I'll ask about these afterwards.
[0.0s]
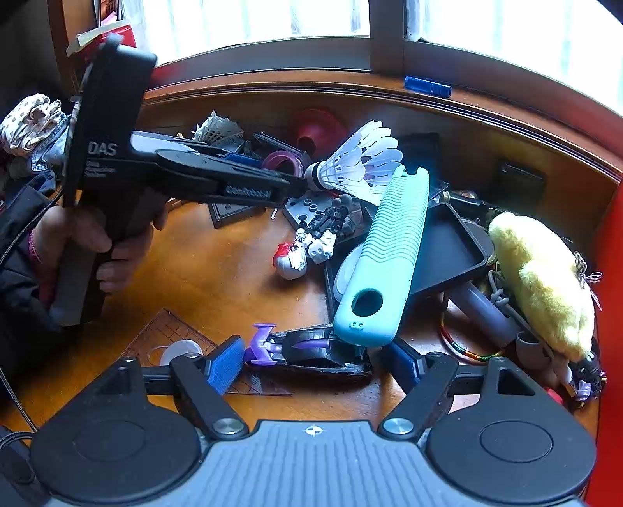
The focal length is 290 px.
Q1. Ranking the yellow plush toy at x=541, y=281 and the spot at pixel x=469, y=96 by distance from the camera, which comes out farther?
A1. The more distant is the spot at pixel x=469, y=96.

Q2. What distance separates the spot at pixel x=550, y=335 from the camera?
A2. That's 115 millimetres.

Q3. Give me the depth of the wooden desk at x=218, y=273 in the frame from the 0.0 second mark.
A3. 217 millimetres or so.

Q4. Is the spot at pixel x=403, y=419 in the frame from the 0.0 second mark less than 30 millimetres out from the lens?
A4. No.

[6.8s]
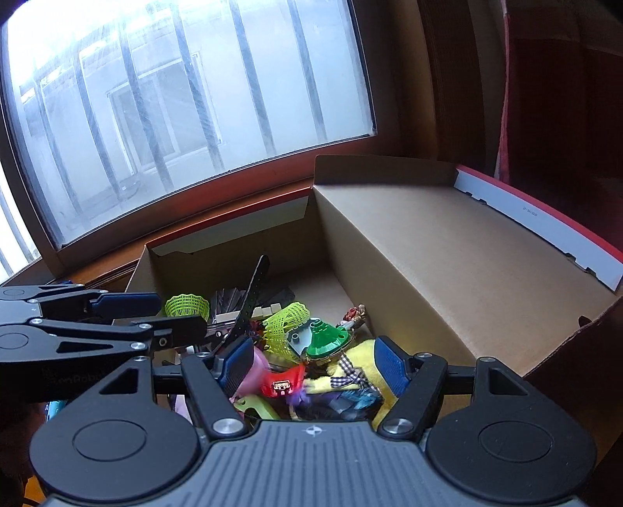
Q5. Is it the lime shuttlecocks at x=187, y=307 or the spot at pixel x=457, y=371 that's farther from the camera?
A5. That would be the lime shuttlecocks at x=187, y=307.

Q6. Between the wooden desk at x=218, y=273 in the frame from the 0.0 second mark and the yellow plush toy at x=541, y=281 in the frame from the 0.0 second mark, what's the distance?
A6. Roughly 219 millimetres.

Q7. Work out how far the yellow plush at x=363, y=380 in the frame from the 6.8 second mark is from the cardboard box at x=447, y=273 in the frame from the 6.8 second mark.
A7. They're about 98 millimetres apart.

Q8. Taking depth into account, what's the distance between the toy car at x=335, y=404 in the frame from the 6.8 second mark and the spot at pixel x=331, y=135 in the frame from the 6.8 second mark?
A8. 562 millimetres or so.

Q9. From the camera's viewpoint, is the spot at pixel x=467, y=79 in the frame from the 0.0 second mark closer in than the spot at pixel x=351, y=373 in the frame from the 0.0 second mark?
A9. No.

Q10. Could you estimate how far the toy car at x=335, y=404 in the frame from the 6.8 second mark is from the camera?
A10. It's roughly 199 millimetres from the lens.

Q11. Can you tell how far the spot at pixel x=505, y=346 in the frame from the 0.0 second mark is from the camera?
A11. Close to 146 millimetres.

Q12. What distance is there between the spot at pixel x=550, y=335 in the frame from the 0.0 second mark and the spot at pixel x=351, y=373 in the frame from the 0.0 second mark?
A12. My estimate is 113 millimetres.

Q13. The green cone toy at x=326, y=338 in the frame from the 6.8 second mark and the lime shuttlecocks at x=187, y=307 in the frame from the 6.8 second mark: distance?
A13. About 183 millimetres apart.

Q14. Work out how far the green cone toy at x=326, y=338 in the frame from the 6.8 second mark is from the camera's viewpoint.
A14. Somewhere near 252 millimetres.

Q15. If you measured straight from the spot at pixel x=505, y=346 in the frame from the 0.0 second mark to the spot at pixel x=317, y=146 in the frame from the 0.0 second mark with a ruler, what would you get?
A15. 237 millimetres

